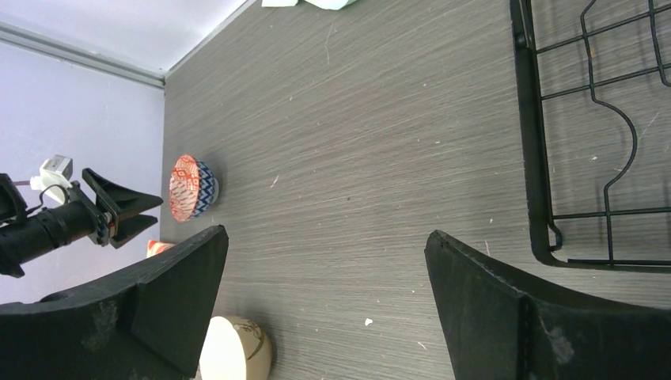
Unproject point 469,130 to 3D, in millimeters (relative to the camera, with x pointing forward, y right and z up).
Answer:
(314, 127, 59)

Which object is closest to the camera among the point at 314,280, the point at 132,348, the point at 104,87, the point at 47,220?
the point at 132,348

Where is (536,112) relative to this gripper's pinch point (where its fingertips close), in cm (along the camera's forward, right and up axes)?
(9.4, 15.0, 7.7)

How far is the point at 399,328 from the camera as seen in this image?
34.5 cm

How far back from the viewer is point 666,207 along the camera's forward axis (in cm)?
22.1

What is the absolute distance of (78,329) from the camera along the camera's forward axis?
6.3 cm

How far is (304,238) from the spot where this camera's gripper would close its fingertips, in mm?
307

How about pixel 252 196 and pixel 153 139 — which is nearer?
pixel 252 196

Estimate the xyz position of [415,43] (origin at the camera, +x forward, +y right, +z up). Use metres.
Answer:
(0.361, 0.090, 0.160)

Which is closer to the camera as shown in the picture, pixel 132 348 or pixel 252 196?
pixel 132 348

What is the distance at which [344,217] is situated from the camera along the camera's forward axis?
408mm

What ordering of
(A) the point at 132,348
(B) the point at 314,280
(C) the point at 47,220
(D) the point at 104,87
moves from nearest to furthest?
1. (A) the point at 132,348
2. (B) the point at 314,280
3. (C) the point at 47,220
4. (D) the point at 104,87

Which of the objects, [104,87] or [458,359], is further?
[104,87]

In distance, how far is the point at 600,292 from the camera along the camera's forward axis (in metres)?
0.239

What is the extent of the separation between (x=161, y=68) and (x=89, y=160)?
0.915 feet

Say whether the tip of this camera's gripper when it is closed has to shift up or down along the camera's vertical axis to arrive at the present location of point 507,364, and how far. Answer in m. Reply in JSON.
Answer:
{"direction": "down", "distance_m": 0.023}

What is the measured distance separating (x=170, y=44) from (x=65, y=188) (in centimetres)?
39.8

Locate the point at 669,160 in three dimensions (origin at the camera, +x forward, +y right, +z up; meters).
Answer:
(0.222, 0.221, 0.022)

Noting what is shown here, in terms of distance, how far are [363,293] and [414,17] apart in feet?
1.002

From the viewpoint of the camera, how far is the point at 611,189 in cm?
24.1

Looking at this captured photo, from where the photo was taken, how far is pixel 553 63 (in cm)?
27.2

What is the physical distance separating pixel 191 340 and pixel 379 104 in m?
0.328

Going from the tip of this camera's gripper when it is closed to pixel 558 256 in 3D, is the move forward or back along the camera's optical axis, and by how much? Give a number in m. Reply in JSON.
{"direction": "forward", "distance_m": 0.109}

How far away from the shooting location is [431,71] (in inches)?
13.61

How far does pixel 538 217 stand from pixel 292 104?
14.09 inches

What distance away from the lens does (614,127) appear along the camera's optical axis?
9.53 inches

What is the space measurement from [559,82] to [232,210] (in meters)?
0.481
